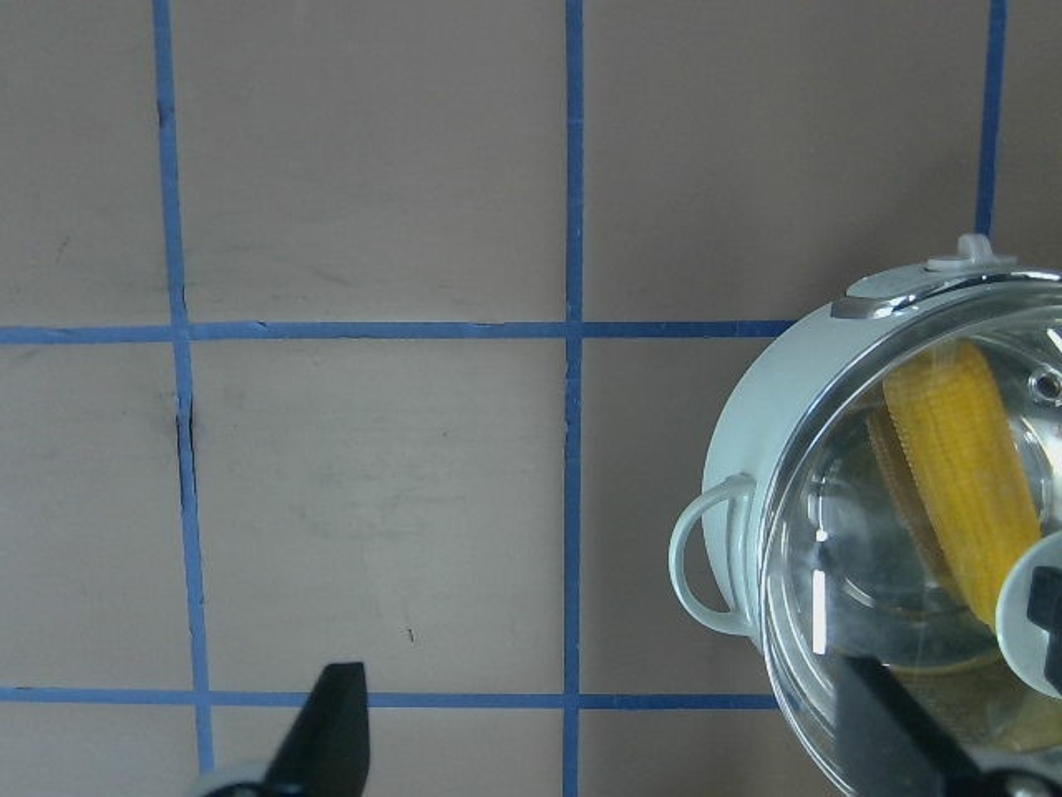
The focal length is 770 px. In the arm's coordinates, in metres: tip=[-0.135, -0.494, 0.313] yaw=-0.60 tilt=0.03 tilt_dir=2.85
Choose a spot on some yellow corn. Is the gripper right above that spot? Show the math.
Yellow corn: pixel (941, 397)
Where the gripper would land: (571, 435)
Gap right in the image ~ 0.177 m
Gap up in the image ~ 0.034 m
Image right, in the arm's axes = (cos(yaw), sin(yaw)) = (cos(-0.60), sin(-0.60)) = (0.825, -0.565)
Image up, in the arm's axes = (-sin(yaw), cos(yaw)) = (0.565, 0.825)
Move = gap right * image right + gap up * image up = 0.177 * (0.825, -0.565) + 0.034 * (0.565, 0.825) = (0.165, -0.072) m
Goal = tip + move = (-0.135, -0.494) + (0.165, -0.072) = (0.030, -0.566) m
Distance to move = sqrt(0.165**2 + (-0.072)**2) = 0.180 m
Lined up (within 0.02 m)? 0.180 >= 0.02, so no
